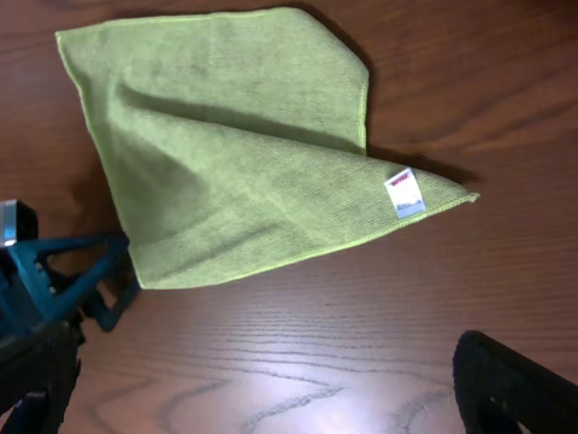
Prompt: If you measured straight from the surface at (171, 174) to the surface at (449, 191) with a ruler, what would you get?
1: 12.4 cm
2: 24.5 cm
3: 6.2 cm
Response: 2: 24.5 cm

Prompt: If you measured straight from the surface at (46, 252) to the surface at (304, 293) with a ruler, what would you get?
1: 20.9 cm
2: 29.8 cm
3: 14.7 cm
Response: 1: 20.9 cm

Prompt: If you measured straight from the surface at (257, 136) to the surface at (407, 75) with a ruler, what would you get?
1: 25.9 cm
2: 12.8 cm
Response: 2: 12.8 cm

